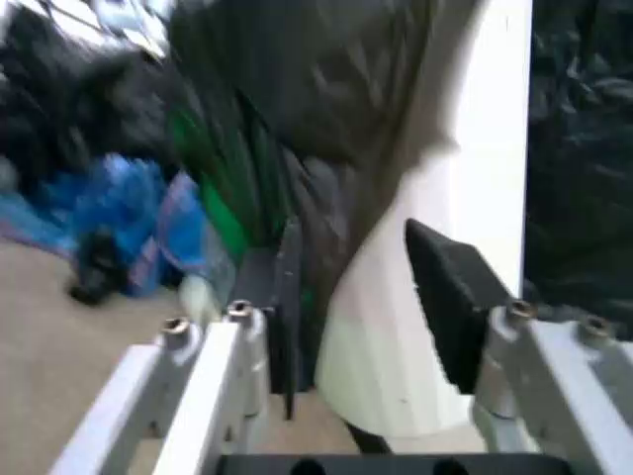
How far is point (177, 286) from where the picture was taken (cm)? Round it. Depth: 75 cm.
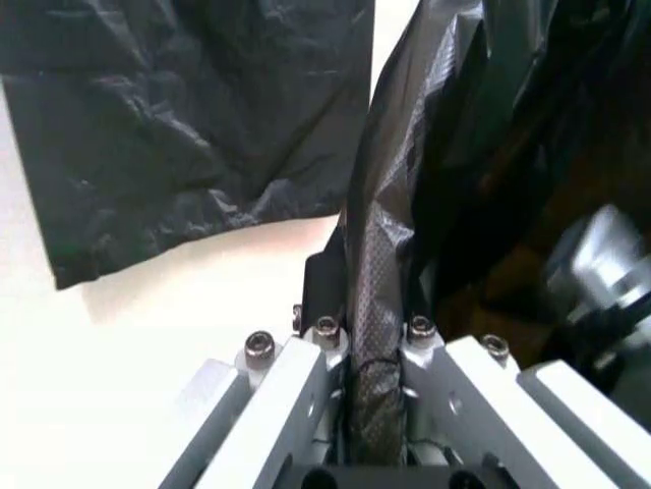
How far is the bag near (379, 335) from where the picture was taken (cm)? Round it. Depth: 9 cm.
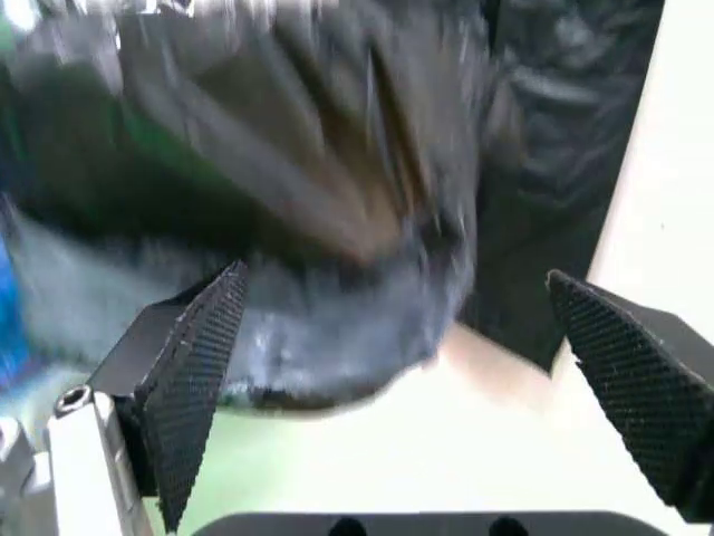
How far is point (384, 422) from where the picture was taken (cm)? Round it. Depth: 48 cm.
